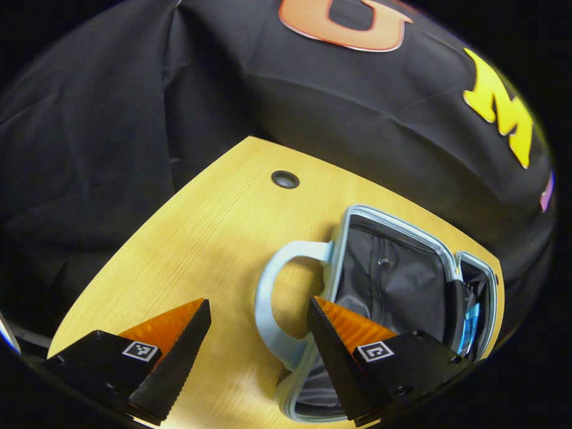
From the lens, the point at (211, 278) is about 194 mm away.
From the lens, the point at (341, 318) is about 107 mm away.
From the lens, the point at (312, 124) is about 388 mm away.
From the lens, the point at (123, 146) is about 312 mm away.
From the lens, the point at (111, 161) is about 304 mm away.
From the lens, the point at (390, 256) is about 243 mm away.
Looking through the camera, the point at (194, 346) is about 87 mm away.
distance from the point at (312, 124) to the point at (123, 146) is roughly 426 mm
